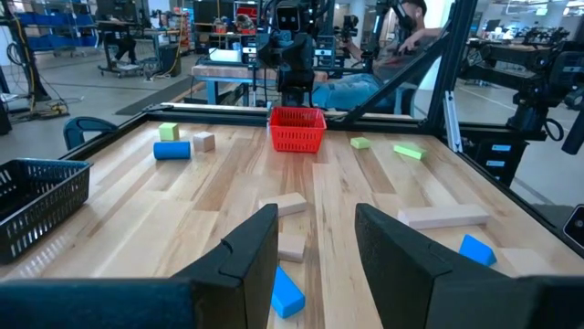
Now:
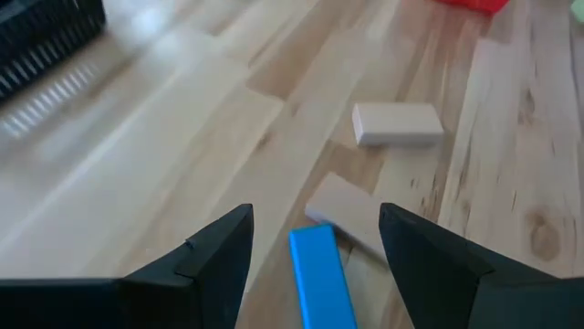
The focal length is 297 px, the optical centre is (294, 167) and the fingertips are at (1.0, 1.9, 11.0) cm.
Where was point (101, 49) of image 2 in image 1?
[83, 213]
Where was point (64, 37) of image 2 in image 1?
[63, 209]
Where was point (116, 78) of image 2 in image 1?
[104, 224]
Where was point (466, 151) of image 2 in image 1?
[322, 209]
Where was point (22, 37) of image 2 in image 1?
[43, 210]
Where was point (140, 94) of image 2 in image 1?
[125, 228]
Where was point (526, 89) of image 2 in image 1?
[341, 178]
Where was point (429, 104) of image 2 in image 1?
[296, 192]
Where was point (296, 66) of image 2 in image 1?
[219, 194]
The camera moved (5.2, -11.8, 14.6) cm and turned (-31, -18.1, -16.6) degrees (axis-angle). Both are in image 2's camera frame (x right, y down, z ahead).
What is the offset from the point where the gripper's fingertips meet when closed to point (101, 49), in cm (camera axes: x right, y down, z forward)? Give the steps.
In image 1: (83, 213)
Lens distortion: small
With the camera's turn undone = (83, 213) rotated by (31, 18.1, 16.6) degrees = (206, 4)
Disparity in x = 206 - 101 = 105 px
Pixels from centre = 206 - 294 = -88 px
Depth = (focal length * move right - pixels from centre * move ahead) / disparity = (297 * 5.2 - (-88) * 14.6) / 105 = (1544.4 - (-1284.8)) / 105 = 2829.2 / 105 = 26.9 cm
Right of the camera: about -17.7 cm
Down from the camera: about -10.8 cm
Offset = (right, down, depth) - fingertips = (-17.7, -10.8, 26.9) - (1.0, 1.9, 11.0) = (-18.7, -12.7, 15.9) cm
If I closed now, would that point be between the fingertips? no
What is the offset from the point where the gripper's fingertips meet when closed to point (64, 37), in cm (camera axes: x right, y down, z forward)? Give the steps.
In image 1: (63, 209)
Lens distortion: small
With the camera's turn undone = (63, 209) rotated by (31, 18.1, 16.6) degrees = (190, -5)
Disparity in x = 190 - 64 = 126 px
Pixels from centre = 190 - 294 = -104 px
Depth = (focal length * move right - pixels from centre * move ahead) / disparity = (297 * 5.2 - (-104) * 14.6) / 126 = (1544.4 - (-1518.4)) / 126 = 3062.8 / 126 = 24.3 cm
Right of the camera: about -19.1 cm
Down from the camera: about -10.7 cm
Offset = (right, down, depth) - fingertips = (-19.1, -10.7, 24.3) - (1.0, 1.9, 11.0) = (-20.1, -12.6, 13.3) cm
If I closed now, would that point be between the fingertips? no
